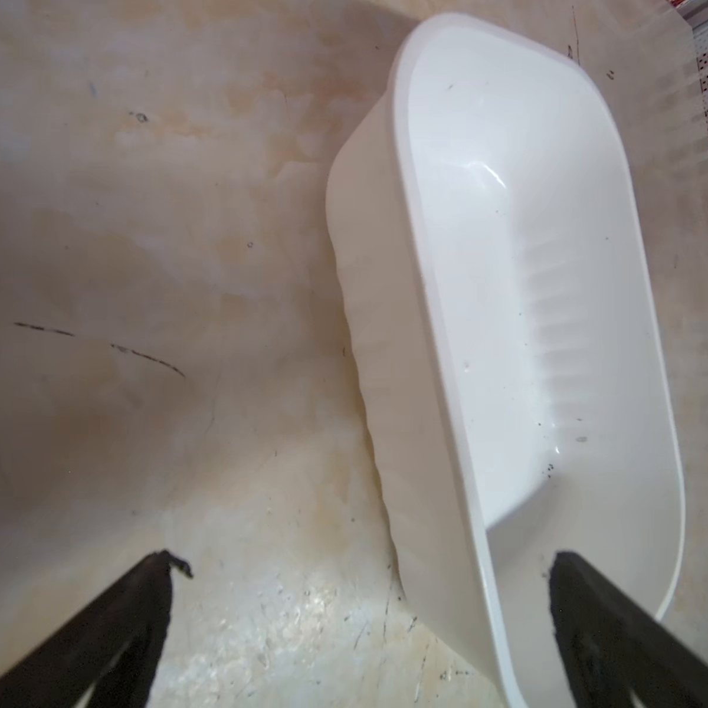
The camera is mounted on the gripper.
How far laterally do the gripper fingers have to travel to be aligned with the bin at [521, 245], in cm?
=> 10.0 cm to the right
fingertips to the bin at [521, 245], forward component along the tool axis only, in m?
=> 0.175 m
